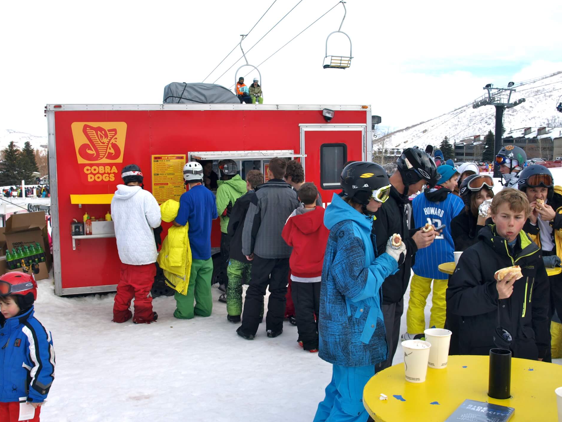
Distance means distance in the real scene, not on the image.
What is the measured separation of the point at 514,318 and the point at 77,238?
600cm

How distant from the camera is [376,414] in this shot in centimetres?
206

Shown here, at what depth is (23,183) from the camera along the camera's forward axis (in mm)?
25924

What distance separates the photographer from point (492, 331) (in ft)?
9.77

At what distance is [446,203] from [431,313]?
1.21 m

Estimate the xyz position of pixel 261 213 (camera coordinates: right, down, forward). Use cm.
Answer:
(-23, 3, 594)

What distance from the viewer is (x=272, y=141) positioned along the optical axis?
26.4 ft

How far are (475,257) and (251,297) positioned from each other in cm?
337

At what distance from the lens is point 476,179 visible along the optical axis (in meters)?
5.36

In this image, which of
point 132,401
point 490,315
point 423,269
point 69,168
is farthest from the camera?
point 69,168

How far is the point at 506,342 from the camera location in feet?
9.70

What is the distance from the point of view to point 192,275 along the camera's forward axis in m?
6.86

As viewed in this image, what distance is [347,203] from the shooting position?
10.4 feet

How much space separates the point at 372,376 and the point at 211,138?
17.9 feet

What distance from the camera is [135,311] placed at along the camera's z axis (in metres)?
6.73

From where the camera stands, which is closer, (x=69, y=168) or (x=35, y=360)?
(x=35, y=360)

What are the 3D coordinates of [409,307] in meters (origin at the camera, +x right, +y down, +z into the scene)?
(1.39, 1.04, 5.54)

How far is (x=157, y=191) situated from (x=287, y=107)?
238 centimetres

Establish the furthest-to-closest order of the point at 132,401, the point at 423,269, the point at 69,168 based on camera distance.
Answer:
the point at 69,168 > the point at 423,269 > the point at 132,401

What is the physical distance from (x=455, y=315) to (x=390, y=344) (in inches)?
30.0

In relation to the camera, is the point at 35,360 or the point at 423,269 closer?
the point at 35,360

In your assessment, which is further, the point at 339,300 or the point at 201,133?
the point at 201,133

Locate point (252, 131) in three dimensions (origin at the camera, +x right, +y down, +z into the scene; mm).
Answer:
(-436, -1228, 7974)
